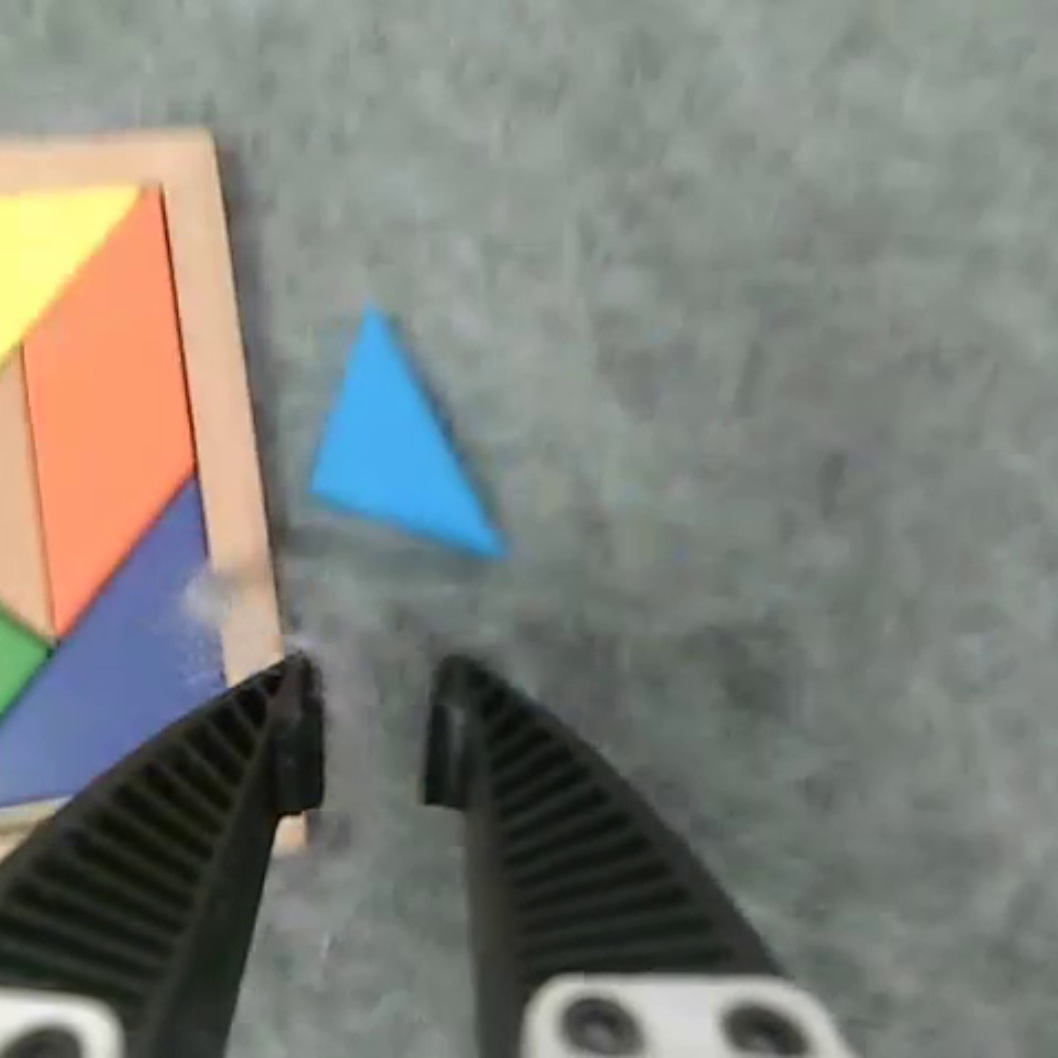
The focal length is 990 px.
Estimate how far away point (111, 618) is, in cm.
16.1
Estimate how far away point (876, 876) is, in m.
0.181
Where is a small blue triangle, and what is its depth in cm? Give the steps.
Pixel: (389, 468)
Edge pixels: (315, 495), (442, 428)
Size in the image = sqrt((442 - 315)**2 + (495 - 428)**2) = 144 px
True size ~ 2.5 cm
Distance from the camera = focal length * true size / size in the image = 990 * 2.5 / 144 = 17.2 cm
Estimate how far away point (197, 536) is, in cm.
16.6
